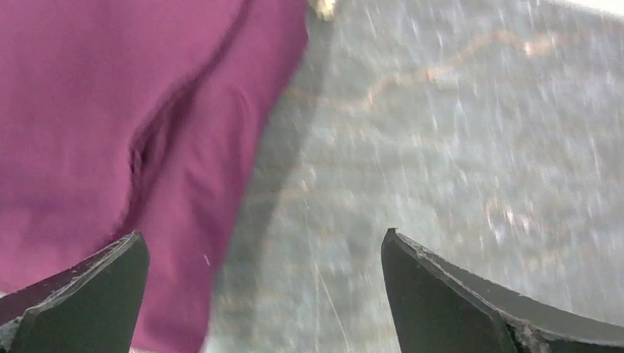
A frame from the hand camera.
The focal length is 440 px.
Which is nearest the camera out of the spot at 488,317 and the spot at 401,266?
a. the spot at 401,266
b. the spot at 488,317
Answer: b.
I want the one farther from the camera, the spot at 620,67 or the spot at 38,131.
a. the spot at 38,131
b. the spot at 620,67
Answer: b.
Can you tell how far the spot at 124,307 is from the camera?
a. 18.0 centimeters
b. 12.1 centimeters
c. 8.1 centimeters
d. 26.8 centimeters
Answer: b.
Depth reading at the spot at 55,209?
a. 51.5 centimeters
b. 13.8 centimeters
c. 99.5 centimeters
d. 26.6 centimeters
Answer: d.
